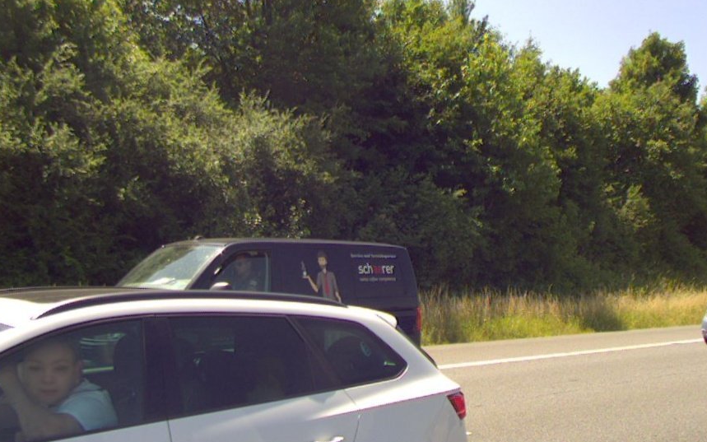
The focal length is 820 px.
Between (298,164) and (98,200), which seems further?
(298,164)

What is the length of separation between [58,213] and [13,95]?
2510 mm

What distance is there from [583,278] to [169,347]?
29321mm

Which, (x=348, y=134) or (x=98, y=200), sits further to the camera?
(x=348, y=134)

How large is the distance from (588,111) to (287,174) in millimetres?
20038

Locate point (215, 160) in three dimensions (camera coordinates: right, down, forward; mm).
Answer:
(-3293, -1357, 19430)

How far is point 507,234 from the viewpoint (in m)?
28.0

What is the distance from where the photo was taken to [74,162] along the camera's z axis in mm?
16642

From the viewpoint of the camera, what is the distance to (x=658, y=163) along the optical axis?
3949 centimetres

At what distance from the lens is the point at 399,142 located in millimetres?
26717

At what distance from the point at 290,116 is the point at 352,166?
2.24 metres

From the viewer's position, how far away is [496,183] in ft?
98.5

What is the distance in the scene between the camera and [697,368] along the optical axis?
13.7 m

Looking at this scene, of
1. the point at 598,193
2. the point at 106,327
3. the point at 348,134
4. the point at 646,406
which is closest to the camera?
the point at 106,327

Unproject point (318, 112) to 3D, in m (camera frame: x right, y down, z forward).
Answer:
(-1.03, -3.00, 23.94)

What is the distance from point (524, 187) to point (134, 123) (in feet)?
41.6

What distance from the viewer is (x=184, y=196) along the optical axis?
1950 centimetres

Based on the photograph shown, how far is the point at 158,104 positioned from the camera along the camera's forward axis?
20173mm

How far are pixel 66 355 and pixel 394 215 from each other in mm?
21908

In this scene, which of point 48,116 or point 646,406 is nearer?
point 646,406

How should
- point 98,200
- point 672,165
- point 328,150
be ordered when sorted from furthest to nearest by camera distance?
point 672,165 → point 328,150 → point 98,200

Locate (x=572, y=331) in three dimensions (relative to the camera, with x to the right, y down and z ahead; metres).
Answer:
(6.04, 2.93, 22.61)

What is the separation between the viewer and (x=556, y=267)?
30723mm
